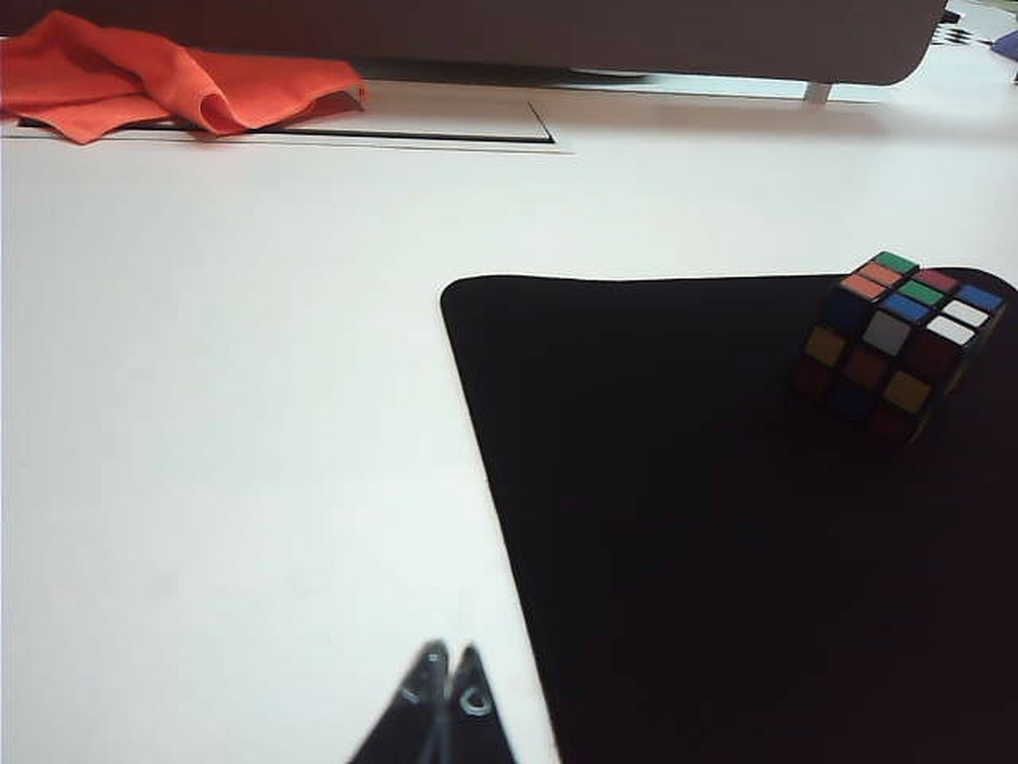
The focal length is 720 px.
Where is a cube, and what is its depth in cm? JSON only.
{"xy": [899, 330], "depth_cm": 29.6}
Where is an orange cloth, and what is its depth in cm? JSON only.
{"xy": [75, 75], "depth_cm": 52.9}
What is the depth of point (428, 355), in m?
0.338
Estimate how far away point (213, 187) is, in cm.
44.5
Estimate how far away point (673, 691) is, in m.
0.217
